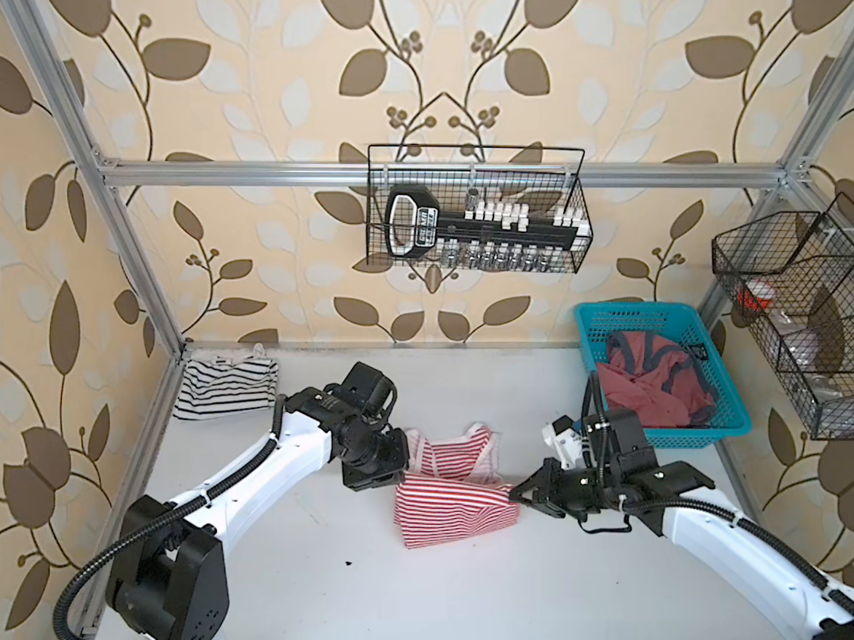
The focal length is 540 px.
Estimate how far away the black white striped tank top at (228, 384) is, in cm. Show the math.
Real size ≈ 19.8 cm
Endpoints: (180, 390), (277, 378)
Apparent size = √((277 − 180)² + (390 − 378)²) = 98 px
Depth = focal length × real size ÷ apparent size = 540 × 19.8 ÷ 98 = 109.1 cm
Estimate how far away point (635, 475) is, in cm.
62.0
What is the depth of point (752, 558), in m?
0.499
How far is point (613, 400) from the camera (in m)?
1.046
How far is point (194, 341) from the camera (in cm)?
127.2
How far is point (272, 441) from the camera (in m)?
0.547
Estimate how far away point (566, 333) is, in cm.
123.0
